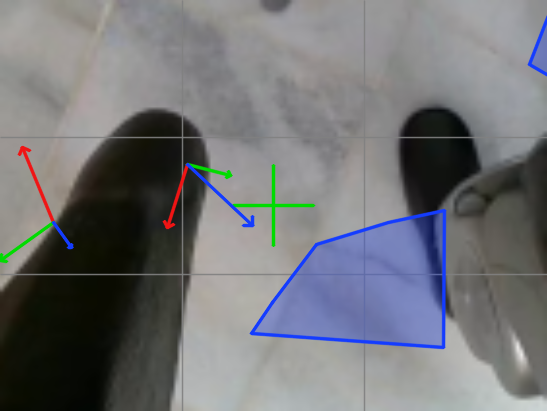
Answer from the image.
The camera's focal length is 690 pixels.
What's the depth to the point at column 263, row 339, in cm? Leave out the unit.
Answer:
67.0
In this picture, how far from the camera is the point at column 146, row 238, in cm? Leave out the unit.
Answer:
7.3
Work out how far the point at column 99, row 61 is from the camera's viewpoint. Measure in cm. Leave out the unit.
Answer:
65.6
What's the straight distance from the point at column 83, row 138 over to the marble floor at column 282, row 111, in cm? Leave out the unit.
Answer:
19.7
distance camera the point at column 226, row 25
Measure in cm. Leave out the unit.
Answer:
63.2
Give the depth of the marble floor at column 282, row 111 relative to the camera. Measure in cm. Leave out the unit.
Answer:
63.6
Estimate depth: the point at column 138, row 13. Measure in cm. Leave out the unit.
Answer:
64.3
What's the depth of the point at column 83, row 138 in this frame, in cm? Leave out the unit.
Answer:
67.1
